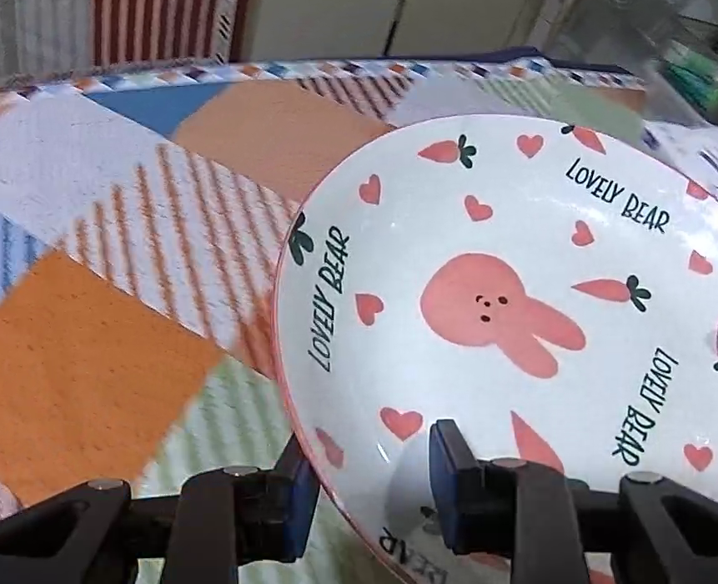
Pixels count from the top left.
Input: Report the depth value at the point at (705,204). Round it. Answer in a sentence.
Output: By my estimate, the point at (705,204) is 21 centimetres from the camera.
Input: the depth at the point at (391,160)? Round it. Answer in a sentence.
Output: The camera sees the point at (391,160) at a depth of 20 centimetres.
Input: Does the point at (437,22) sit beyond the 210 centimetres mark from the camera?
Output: no
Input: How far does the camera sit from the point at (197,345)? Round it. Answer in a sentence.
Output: The camera sees the point at (197,345) at a depth of 31 centimetres.
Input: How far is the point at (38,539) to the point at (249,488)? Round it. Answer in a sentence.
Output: The straight-line distance between the point at (38,539) and the point at (249,488) is 4 centimetres.
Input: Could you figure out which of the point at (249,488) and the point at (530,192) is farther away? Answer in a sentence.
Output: Seen from the camera, of the point at (249,488) and the point at (530,192) the further one is the point at (530,192).
